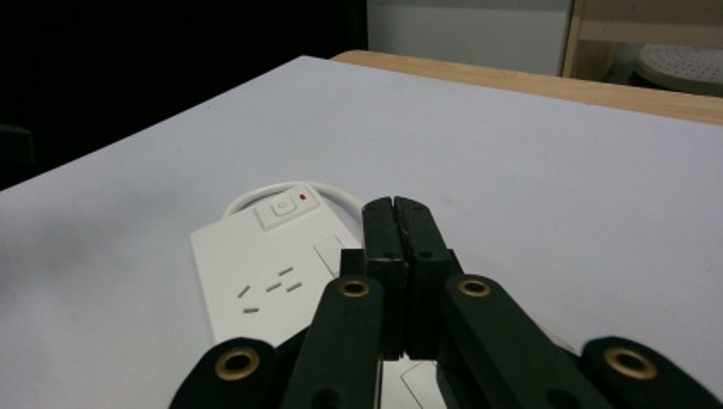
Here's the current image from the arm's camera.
Question: From this vantage point, how far off is the point at (336, 326)? Answer in a sentence.
Answer: The estimated depth of the point at (336, 326) from the camera is 6.0 centimeters.

Question: Distance from camera: which is greater, the point at (304, 225) or the point at (696, 360)? Answer in a sentence.
Answer: Of the point at (304, 225) and the point at (696, 360), the one sitting further away is the point at (304, 225).

Question: Find the distance between the point at (451, 174) and the camera. Answer in a sentence.
Answer: The depth of the point at (451, 174) is 27.6 centimeters.

